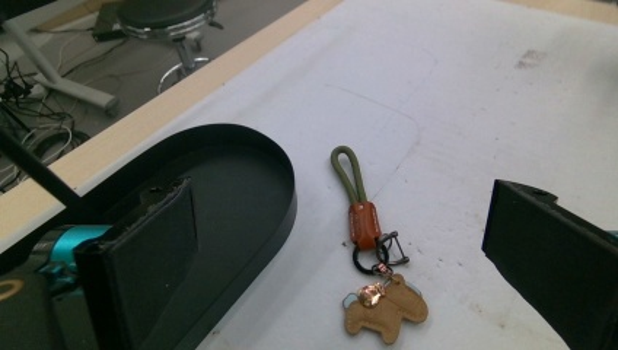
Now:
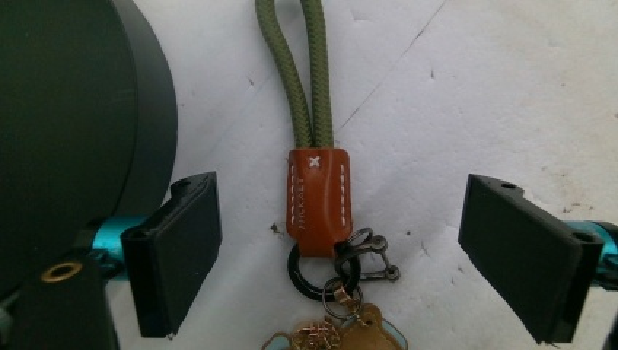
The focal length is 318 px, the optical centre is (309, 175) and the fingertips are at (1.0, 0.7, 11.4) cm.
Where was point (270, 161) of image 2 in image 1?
[340, 215]
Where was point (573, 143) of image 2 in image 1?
[476, 202]
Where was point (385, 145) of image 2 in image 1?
[391, 207]
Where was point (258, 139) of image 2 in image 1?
[333, 207]
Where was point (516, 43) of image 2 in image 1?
[438, 168]
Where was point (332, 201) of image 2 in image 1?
[370, 222]
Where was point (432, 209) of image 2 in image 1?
[419, 232]
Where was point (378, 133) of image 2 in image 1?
[386, 203]
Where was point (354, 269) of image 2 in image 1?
[386, 256]
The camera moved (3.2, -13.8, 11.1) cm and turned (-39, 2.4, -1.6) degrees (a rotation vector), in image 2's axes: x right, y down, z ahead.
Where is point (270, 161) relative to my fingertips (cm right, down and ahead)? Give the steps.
Same point in image 1: (340, 215)
Lens distortion: small
Without the rotation = (340, 215) rotated by (39, -2.4, 1.6) degrees = (332, -21)
Disparity in y = -21 − 161 = -182 px
Pixels from centre = -21 − 175 = -196 px
Depth = (focal length × move down − pixels from centre × move ahead) ÷ disparity = (318 × (-13.8) − (-196) × 11.1) ÷ (-182) = (-4388.4 − (-2175.6)) ÷ (-182) = -2212.8 ÷ (-182) = 12.2 cm
Right of the camera = (x − centre x) × depth ÷ focal length = (270 − 309) × 12.2 ÷ 318 = -1.5 cm
Down from the camera = (y − centre y) × depth ÷ focal length = (161 − 175) × 12.2 ÷ 318 = -0.5 cm
From the fingertips = (right, down, depth) − fingertips = (-1.5, -0.5, 12.2) − (1.0, 0.7, 11.4) = (-2.5, -1.2, 0.8) cm
Between the fingers? maybe
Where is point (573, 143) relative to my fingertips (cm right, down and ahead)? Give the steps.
Same point in image 1: (476, 202)
Lens distortion: small
Without the rotation = (476, 202) rotated by (39, -2.4, 1.6) degrees = (492, -32)
Disparity in y = -32 − 143 = -175 px
Pixels from centre = -32 − 175 = -207 px
Depth = (focal length × move down − pixels from centre × move ahead) ÷ disparity = (318 × (-13.8) − (-207) × 11.1) ÷ (-175) = (-4388.4 − (-2297.7)) ÷ (-175) = -2090.7 ÷ (-175) = 11.9 cm
Right of the camera = (x − centre x) × depth ÷ focal length = (573 − 309) × 11.9 ÷ 318 = 9.9 cm
Down from the camera = (y − centre y) × depth ÷ focal length = (143 − 175) × 11.9 ÷ 318 = -1.2 cm
From the fingertips = (right, down, depth) − fingertips = (9.9, -1.2, 11.9) − (1.0, 0.7, 11.4) = (8.9, -1.9, 0.5) cm
Between the fingers? no
